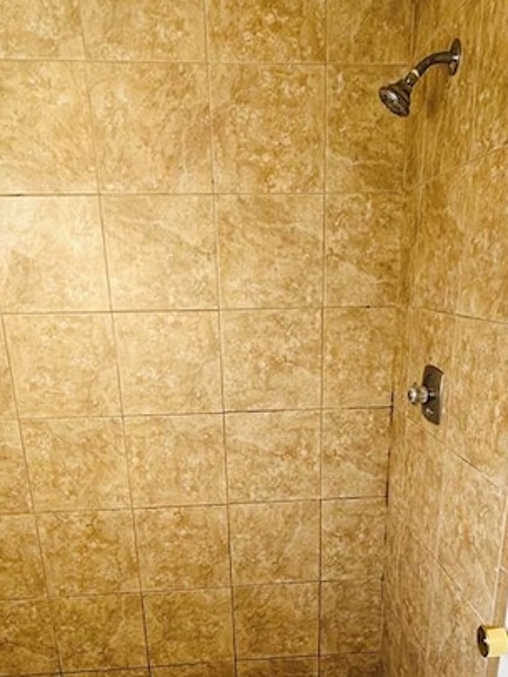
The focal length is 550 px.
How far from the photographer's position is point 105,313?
1636 mm

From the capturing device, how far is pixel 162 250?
5.35 ft

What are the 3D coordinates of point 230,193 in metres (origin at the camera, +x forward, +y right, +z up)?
(1.64, -0.06, 0.35)

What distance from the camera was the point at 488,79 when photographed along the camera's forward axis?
118cm

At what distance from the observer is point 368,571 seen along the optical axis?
68.0 inches

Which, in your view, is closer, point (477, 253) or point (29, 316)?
point (477, 253)

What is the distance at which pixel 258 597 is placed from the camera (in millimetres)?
1724

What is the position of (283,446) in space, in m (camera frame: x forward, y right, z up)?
(1.69, 0.10, -0.35)

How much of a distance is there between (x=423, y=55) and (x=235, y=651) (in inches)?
71.6

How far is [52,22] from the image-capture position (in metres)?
1.59

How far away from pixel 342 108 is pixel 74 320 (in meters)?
0.91

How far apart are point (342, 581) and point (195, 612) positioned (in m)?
0.51

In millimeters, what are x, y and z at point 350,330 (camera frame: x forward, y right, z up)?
(1673, 288, 1)

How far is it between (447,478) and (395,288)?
2.03ft

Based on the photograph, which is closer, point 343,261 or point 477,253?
point 477,253

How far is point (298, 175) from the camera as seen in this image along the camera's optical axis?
5.38 feet

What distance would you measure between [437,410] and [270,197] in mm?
736

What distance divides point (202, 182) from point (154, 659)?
1511 millimetres

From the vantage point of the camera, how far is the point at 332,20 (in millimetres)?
1622

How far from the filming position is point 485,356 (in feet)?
3.65

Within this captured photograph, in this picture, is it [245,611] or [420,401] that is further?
[245,611]
